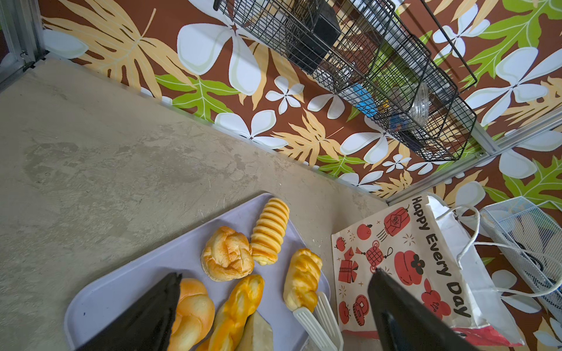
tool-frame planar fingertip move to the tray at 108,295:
Left: 22.3cm and down: 16.1cm.
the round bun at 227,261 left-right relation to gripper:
Left.
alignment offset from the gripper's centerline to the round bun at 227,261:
Left: 8.5cm and down: 17.9cm.
